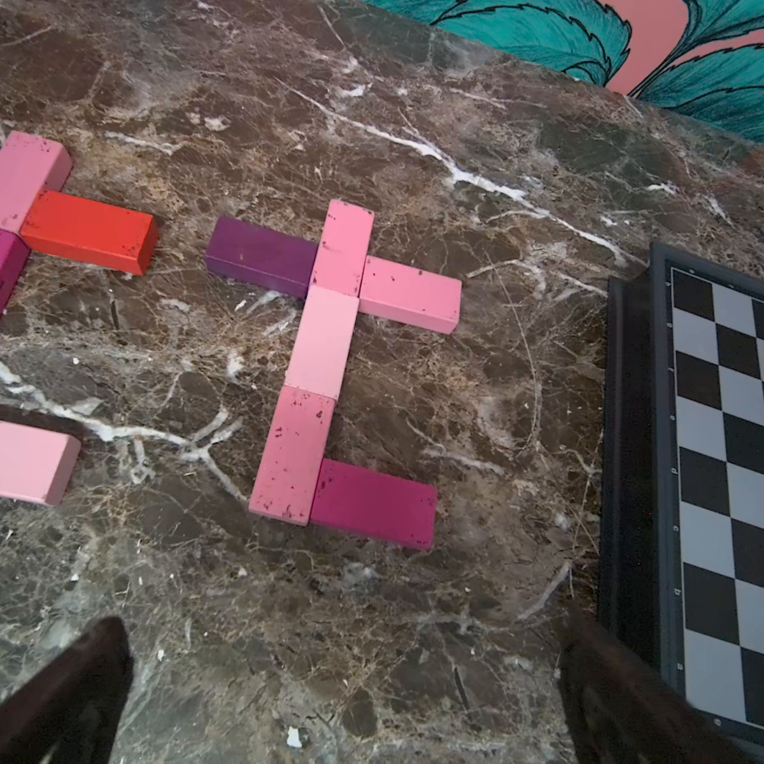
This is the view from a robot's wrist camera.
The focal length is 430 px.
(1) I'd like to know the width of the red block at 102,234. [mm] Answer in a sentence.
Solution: The real width of the red block at 102,234 is roughly 32 mm.
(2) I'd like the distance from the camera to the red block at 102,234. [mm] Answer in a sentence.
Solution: The range from the camera to the red block at 102,234 is 231 mm.
